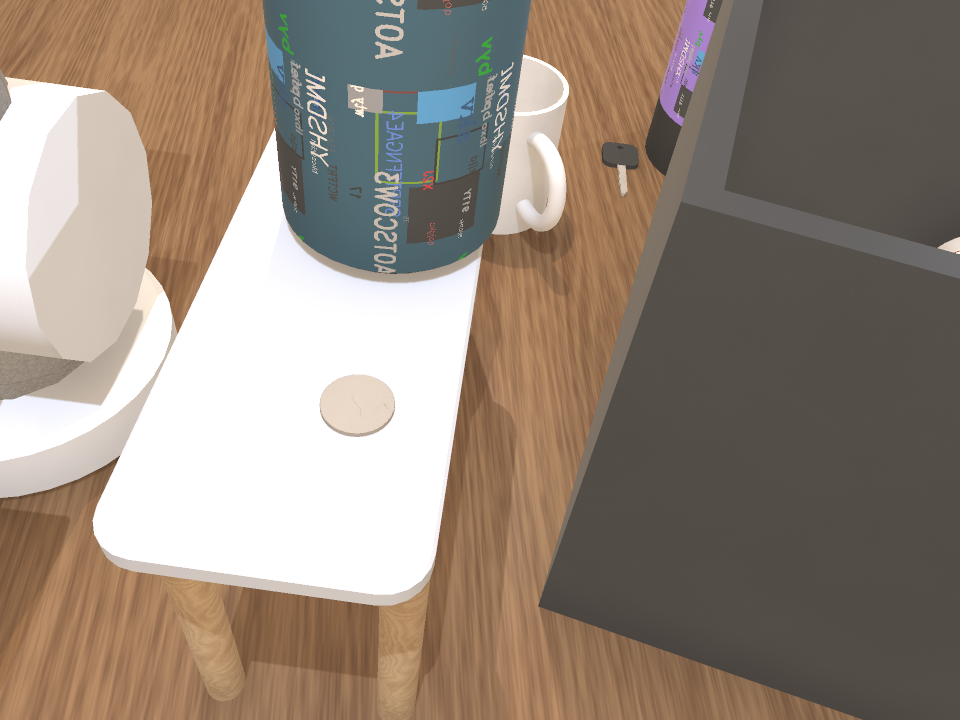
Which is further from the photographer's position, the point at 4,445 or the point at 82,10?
the point at 82,10

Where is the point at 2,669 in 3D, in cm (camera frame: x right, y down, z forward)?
(-18.4, 11.9, 32.1)

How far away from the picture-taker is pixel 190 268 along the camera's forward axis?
0.47m

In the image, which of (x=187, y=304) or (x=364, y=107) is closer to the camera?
(x=364, y=107)

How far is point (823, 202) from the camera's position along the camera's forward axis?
1.657ft

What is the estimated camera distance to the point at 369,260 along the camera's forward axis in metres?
0.26

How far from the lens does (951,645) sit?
28.6cm

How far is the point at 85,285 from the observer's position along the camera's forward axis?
0.33m

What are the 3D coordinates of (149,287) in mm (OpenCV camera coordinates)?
(-164, -36, 412)

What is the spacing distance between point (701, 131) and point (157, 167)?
41.3 cm

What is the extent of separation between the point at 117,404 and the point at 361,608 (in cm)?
14.0

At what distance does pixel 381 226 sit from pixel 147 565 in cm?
11.1

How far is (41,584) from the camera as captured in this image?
0.34 meters

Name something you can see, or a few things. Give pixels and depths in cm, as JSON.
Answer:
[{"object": "key", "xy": [620, 160], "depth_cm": 57.8}]

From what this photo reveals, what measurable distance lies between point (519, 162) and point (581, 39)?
0.881 ft

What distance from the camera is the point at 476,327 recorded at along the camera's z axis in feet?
1.53

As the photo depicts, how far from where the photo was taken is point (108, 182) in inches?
13.25

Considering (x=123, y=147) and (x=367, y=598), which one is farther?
(x=123, y=147)
